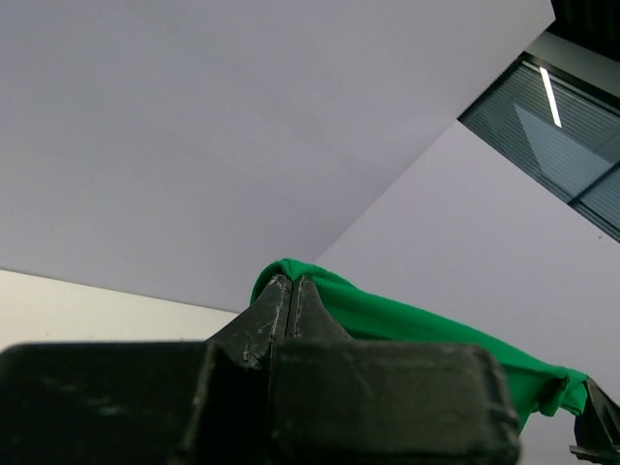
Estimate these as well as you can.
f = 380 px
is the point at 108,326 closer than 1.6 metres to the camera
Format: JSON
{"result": true}

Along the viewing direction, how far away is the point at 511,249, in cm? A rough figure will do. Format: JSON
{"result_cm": 85}

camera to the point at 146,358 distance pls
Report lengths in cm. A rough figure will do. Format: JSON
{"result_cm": 3}

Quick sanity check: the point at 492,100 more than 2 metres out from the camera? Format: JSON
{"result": true}

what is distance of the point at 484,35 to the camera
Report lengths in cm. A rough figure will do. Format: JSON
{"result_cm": 82}

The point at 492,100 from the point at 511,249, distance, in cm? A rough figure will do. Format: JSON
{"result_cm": 253}

